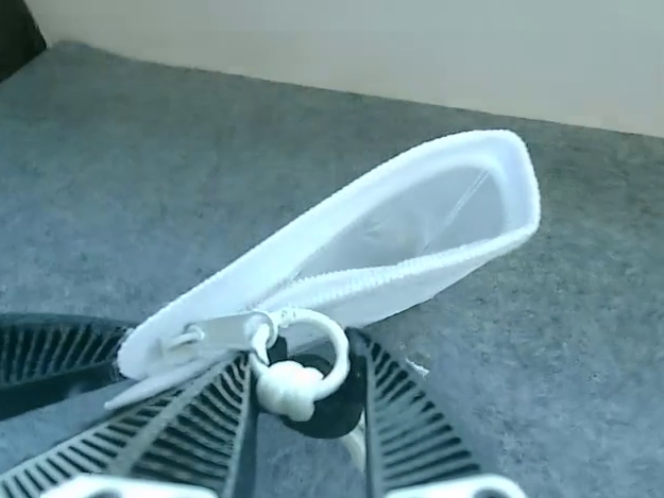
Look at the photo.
The point at (538,351) — depth? Use a full sentence.
The point at (538,351) lies at roughly 28.6 cm from the camera.
How far away does the slider near (197,339) sit from the point where this was shot? Use a full sentence.
The camera sees the slider near (197,339) at a depth of 11.1 cm.
Distance of the point at (516,443) from the lens? Use a full sentence.
The z-distance from the camera to the point at (516,443) is 25.4 cm.
Is the camera more than 34 cm away from the point at (623,377)?
no
